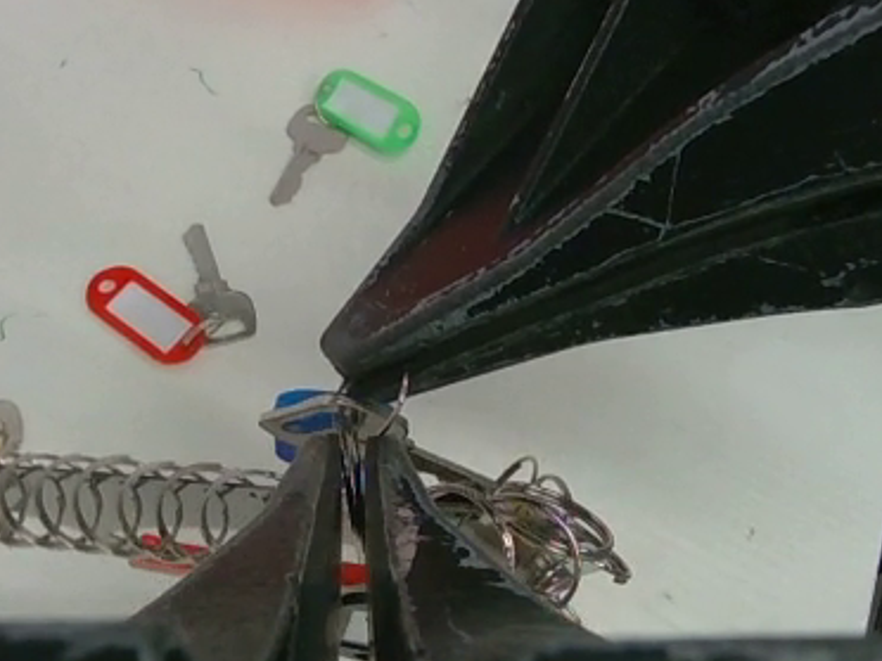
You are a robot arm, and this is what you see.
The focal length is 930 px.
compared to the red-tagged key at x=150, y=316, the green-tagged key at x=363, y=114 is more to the right in this shot.
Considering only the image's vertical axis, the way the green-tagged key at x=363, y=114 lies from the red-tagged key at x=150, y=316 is up.
